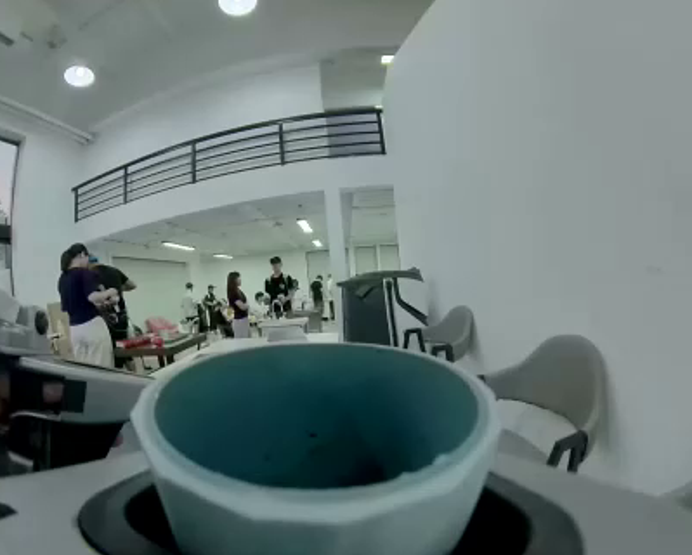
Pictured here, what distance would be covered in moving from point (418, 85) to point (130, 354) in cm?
332.6

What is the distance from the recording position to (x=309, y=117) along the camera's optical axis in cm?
392.8

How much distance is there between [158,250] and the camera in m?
6.039

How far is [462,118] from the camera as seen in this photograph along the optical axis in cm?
148.4

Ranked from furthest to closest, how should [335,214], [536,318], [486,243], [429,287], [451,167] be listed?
[335,214], [429,287], [451,167], [486,243], [536,318]

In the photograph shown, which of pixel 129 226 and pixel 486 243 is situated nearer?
pixel 486 243

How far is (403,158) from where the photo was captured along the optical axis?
9.837 feet

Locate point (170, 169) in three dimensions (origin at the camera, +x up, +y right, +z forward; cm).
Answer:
(204.7, -304.1, 402.6)

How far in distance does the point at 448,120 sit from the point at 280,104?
3.474 metres

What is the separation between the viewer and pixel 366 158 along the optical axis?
3752 millimetres

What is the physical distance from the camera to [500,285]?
1260mm

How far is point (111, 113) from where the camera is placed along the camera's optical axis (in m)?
3.920

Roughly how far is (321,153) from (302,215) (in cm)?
155.2

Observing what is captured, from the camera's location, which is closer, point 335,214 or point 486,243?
point 486,243

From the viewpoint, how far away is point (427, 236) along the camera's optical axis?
239.5 cm

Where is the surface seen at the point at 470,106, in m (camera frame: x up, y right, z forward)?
(0.985, 0.715, 1.350)

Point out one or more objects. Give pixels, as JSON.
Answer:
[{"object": "pale round cup", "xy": [313, 472]}]

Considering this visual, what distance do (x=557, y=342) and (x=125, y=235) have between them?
6418mm
